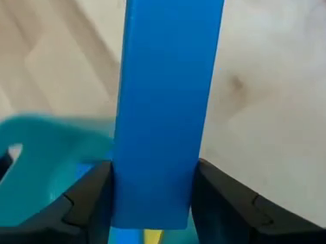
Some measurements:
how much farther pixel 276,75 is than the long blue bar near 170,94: 14 centimeters.
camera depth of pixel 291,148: 23 centimeters.
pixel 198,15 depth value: 9 centimeters.
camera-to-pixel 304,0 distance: 22 centimeters.
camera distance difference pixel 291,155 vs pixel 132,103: 14 centimeters.
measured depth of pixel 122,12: 26 centimeters.
